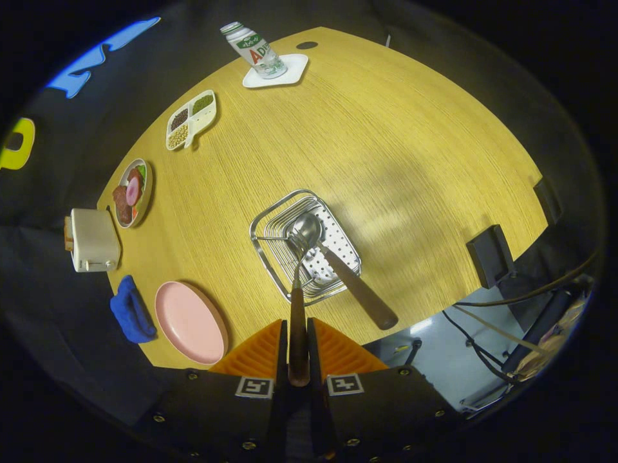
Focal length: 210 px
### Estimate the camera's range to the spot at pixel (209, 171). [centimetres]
35cm

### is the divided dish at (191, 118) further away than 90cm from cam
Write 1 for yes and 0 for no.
0

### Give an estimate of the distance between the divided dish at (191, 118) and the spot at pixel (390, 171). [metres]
0.46m

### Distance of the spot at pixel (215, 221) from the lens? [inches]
13in

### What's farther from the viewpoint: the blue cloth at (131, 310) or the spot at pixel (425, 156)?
the blue cloth at (131, 310)

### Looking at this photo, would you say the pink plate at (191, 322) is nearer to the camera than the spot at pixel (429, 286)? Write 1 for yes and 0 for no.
0

